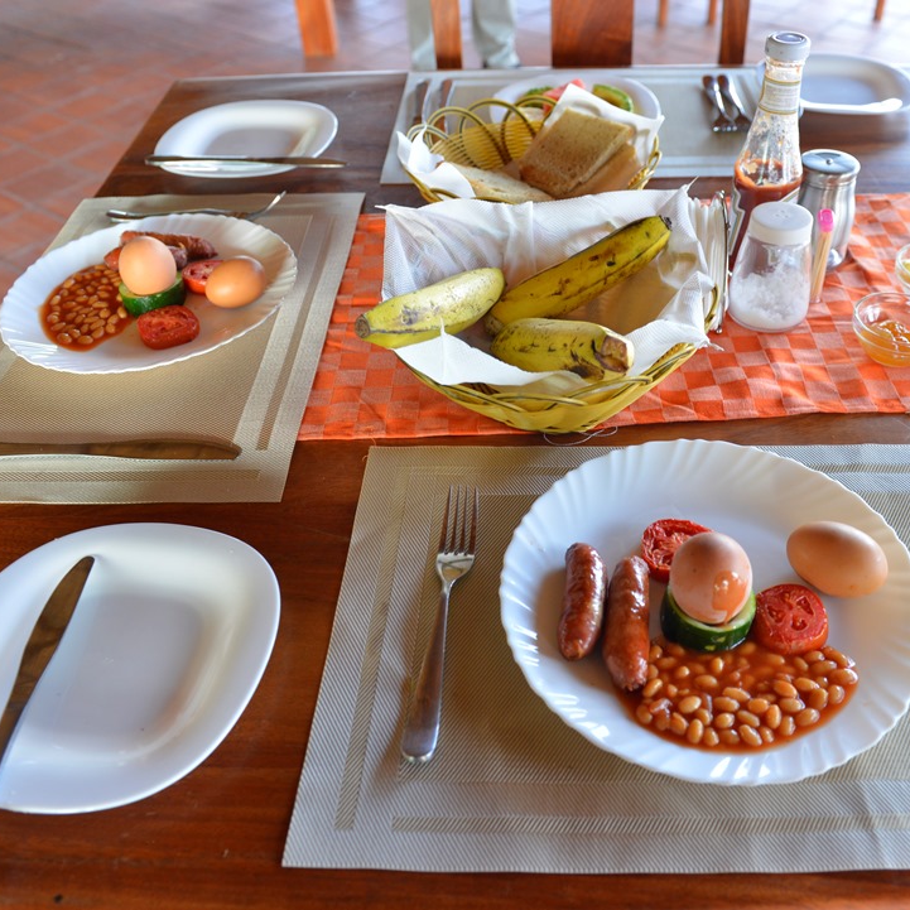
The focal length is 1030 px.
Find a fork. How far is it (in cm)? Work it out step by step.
Pixel: (431, 667)
Opposite edges: (415, 759), (467, 490)
Size in pixels = sqrt((467 - 415)**2 + (759 - 490)**2) = 274 px
True size ~ 16.8 cm
Depth = focal length * true size / size in pixels = 1030 * 16.8 / 274 = 63.2 cm
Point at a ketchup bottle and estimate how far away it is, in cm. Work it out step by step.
Pixel: (774, 133)
Opposite edges: (735, 253), (793, 32)
Size in pixels = sqrt((793 - 735)**2 + (253 - 32)**2) = 228 px
True size ~ 18.0 cm
Depth = focal length * true size / size in pixels = 1030 * 18.0 / 228 = 81.3 cm
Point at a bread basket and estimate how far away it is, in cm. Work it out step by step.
Pixel: (494, 136)
Opposite edges: (407, 134), (660, 148)
Size in pixels = sqrt((660 - 407)**2 + (148 - 134)**2) = 253 px
True size ~ 23.8 cm
Depth = focal length * true size / size in pixels = 1030 * 23.8 / 253 = 96.9 cm
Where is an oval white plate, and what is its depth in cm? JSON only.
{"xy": [762, 530], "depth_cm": 63.9}
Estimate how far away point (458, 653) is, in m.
0.596
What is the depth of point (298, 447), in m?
0.730
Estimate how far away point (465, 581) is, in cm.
63.5
